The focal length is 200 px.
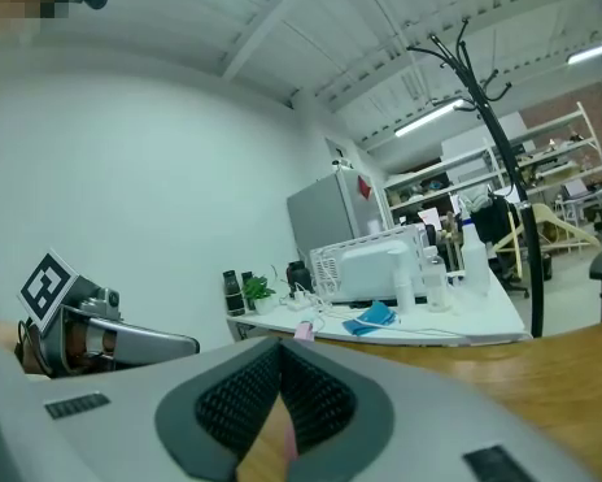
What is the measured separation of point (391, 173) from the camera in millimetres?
4137

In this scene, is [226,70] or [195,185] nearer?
[195,185]

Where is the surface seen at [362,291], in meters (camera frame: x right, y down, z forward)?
(0.232, 0.188, 0.714)

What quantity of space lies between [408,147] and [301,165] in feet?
9.12

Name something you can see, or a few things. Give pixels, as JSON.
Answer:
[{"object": "bottle", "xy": [305, 330]}]

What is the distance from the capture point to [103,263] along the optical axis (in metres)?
0.61

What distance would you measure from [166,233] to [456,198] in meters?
3.22

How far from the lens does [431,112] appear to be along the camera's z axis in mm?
2181

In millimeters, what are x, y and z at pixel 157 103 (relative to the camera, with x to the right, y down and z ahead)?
(-900, -902, 902)

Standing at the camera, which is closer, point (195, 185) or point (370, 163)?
point (195, 185)

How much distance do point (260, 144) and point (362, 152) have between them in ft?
8.72

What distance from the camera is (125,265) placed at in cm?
68.5

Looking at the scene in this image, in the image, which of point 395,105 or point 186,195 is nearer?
point 186,195

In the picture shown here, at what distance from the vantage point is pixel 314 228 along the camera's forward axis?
4.597ft

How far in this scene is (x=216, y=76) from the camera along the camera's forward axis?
51.19 inches

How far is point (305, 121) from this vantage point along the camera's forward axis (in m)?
1.94

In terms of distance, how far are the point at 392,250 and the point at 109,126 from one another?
1.48 m

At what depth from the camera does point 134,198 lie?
76.2cm
